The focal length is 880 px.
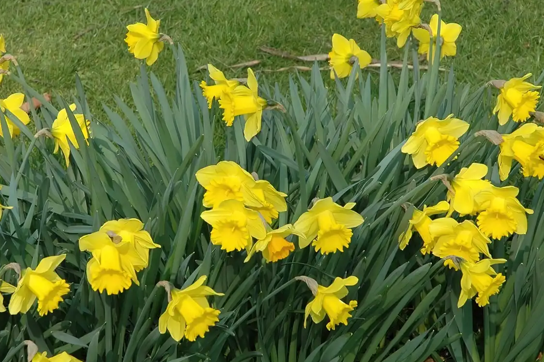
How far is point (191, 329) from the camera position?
1.87 metres

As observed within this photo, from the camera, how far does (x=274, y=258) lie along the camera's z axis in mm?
1928

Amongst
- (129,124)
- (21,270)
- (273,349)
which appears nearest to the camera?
(21,270)

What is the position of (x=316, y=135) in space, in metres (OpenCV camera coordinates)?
(0.11, -0.12, 2.32)

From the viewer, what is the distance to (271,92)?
10.2 feet

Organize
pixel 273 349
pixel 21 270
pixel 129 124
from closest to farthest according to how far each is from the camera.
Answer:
pixel 21 270 < pixel 273 349 < pixel 129 124

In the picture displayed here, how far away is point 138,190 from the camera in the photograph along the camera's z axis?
7.00 feet

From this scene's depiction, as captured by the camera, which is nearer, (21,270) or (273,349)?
(21,270)

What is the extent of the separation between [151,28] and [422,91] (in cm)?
81

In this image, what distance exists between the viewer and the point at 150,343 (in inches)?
80.3

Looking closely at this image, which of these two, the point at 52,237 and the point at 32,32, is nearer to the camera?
the point at 52,237

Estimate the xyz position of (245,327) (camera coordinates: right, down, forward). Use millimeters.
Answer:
(-67, 374, 2250)

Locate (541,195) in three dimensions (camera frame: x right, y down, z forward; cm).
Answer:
(73, 4, 244)

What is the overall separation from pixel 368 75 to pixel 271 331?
36.3 inches

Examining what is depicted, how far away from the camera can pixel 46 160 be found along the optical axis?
224 centimetres

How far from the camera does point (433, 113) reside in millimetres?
2522

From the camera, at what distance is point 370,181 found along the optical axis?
226cm

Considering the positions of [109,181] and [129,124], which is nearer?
[109,181]

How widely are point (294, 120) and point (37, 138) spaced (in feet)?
2.27

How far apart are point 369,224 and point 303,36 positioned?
2673 millimetres

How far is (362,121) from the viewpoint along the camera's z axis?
252 centimetres

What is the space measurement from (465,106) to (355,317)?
0.82 meters

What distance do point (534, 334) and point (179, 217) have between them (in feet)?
3.25
